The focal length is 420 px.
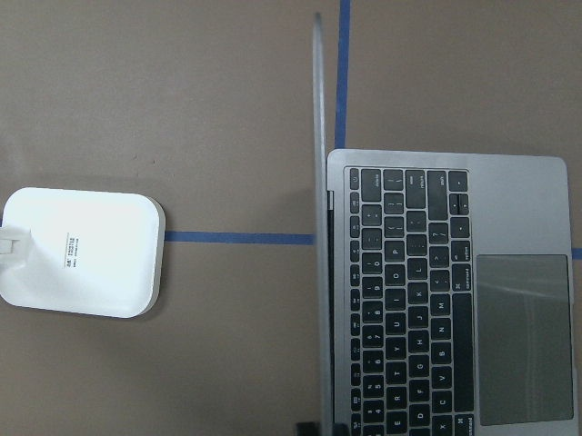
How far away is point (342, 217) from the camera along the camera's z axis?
37.5 cm

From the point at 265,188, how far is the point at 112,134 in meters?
0.17

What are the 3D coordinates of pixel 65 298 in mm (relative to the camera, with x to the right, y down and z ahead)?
(-219, 77, 410)

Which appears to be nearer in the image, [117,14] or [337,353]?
[337,353]

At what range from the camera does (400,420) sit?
1.161ft

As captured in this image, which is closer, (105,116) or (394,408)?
(394,408)

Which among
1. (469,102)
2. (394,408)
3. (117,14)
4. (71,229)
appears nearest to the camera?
(394,408)

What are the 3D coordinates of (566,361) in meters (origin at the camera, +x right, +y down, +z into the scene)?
(0.226, 0.116, 0.344)

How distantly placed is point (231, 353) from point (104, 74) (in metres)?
0.31

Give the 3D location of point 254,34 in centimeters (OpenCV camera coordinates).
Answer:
(-3.6, -18.4, 41.8)

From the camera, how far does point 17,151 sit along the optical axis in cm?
44.7

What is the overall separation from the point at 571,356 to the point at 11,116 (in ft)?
1.92

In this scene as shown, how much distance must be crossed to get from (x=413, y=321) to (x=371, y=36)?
0.870 feet

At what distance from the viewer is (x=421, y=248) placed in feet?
1.20

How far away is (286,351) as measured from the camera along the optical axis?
1.277 ft

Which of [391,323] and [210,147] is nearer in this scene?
[391,323]

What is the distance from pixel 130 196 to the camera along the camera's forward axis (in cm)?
40.9

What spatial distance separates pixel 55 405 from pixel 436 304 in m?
0.38

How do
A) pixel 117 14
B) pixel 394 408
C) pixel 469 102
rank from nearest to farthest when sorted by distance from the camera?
pixel 394 408 < pixel 469 102 < pixel 117 14

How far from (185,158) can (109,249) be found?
114mm

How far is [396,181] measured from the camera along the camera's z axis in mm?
373

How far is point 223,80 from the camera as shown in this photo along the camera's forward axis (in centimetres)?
41.9

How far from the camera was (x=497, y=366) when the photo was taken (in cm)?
35.0
